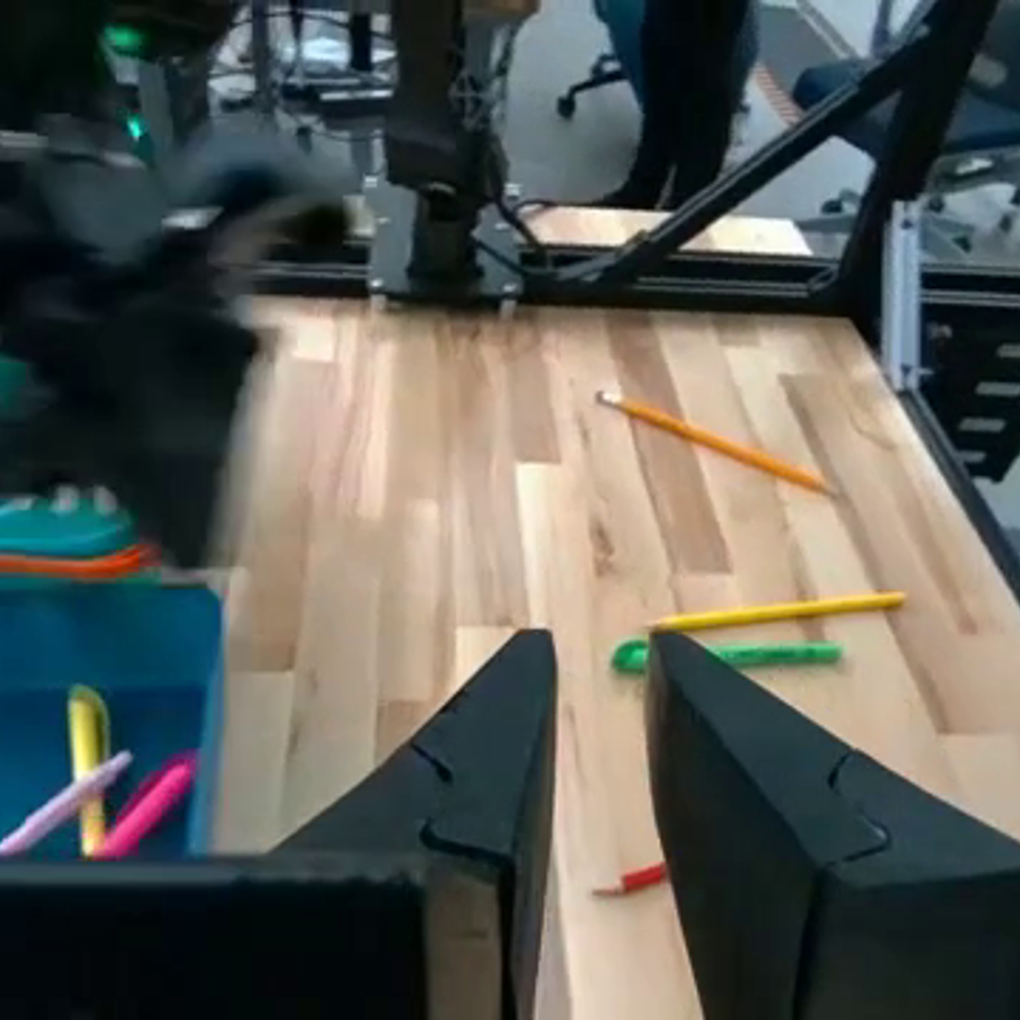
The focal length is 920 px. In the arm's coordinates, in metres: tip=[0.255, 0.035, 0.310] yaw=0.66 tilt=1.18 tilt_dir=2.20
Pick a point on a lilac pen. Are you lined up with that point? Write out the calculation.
Lilac pen: at (86, 789)
Spot straight below the gripper: below the picture
Offset right in the picture ≈ -0.191 m
Offset up in the picture ≈ 0.156 m
Picture right, in the arm's axes = (cos(yaw), sin(yaw)) = (cos(0.66), sin(0.66)) = (0.790, 0.613)
Picture up, in the arm's axes = (-sin(yaw), cos(yaw)) = (-0.613, 0.790)
Move = offset right × picture right + offset up × picture up = -0.191 × (0.790, 0.613) + 0.156 × (-0.613, 0.790) = (-0.247, 0.006) m
New position = tip + move = (0.255, 0.035) + (-0.247, 0.006) = (0.008, 0.041) m
Length of the move = √((-0.247)² + 0.006²) = 0.247 m
Lined up (within 0.02 m)? 0.247 ≥ 0.02, so no
